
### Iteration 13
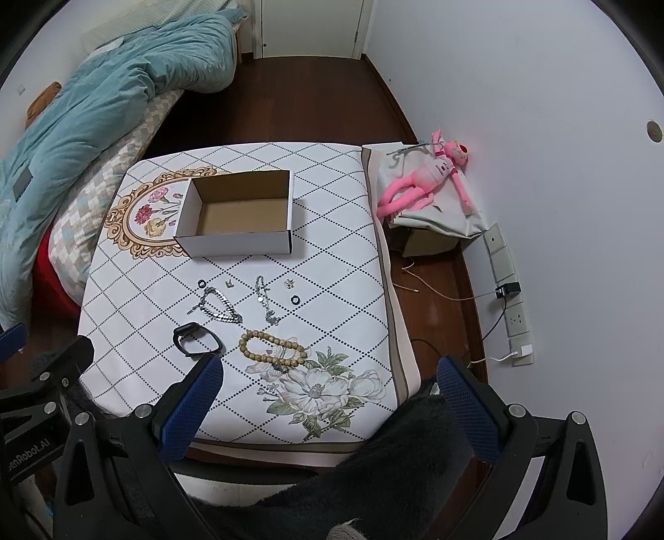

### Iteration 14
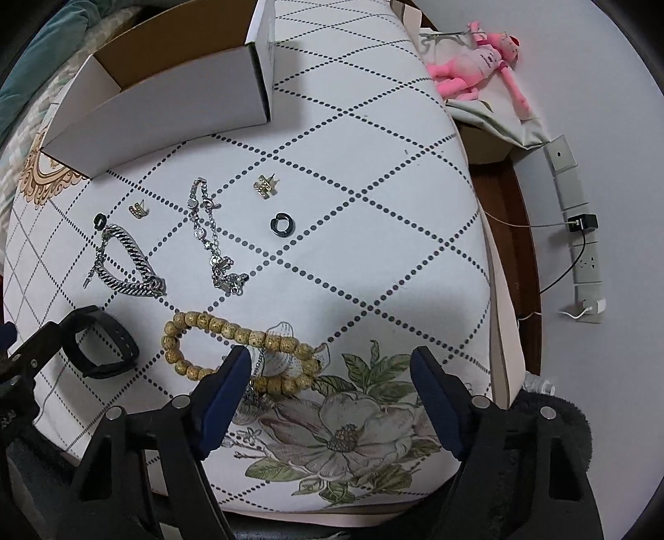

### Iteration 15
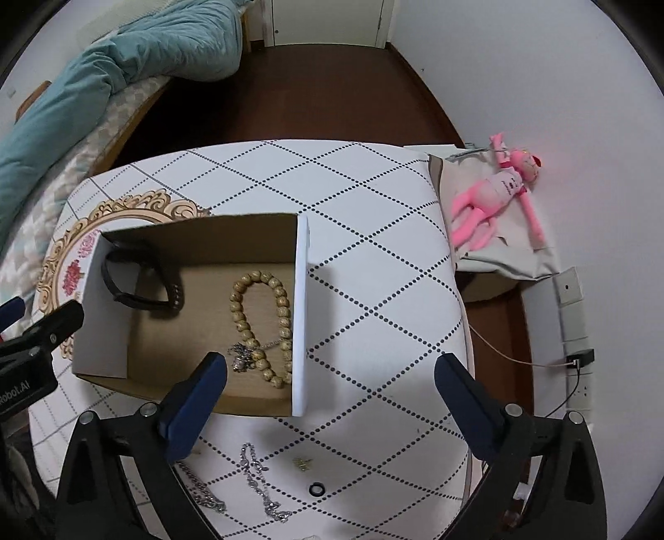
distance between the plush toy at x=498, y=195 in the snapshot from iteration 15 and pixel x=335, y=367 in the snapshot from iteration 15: 23.8 inches
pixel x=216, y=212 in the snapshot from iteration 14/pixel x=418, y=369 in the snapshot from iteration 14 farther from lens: pixel x=216, y=212 in the snapshot from iteration 14
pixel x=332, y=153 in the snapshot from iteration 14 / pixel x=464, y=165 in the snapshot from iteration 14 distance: 3.9 inches
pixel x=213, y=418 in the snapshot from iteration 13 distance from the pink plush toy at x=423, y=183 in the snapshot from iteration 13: 34.7 inches
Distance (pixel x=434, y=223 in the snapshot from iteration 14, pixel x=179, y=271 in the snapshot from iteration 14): 6.4 inches
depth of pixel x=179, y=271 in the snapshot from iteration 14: 5.5 inches
